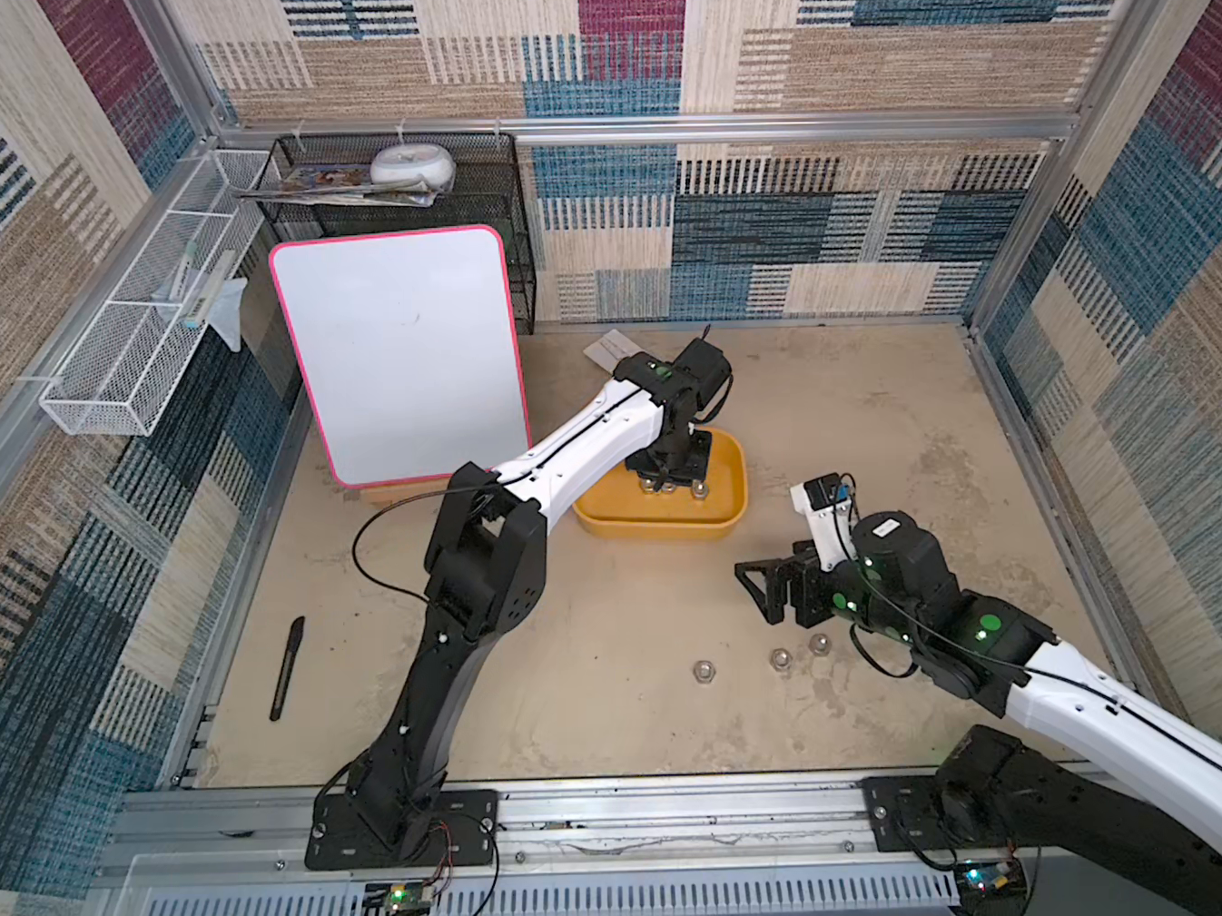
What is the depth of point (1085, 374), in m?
0.996
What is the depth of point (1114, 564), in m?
0.945
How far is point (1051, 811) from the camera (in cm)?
59.5
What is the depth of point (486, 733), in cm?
81.3
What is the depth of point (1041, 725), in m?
0.526
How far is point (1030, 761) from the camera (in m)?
0.643
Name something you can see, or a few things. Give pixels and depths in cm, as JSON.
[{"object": "black wire shelf rack", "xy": [488, 164], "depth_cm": 97.1}, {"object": "magazine on shelf", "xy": [329, 182], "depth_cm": 93.4}, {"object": "clear packet with card", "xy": [607, 352], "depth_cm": 118.0}]
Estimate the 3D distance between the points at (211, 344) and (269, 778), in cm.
49.8
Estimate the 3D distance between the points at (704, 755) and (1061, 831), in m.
0.355
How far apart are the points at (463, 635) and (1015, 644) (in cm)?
45.4
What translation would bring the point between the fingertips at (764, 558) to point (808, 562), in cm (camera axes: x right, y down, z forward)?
2.3, -2.1, -10.1
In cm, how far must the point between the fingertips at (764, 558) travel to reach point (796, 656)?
17.0
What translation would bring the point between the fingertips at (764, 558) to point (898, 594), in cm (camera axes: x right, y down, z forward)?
7.8, -1.5, -19.0
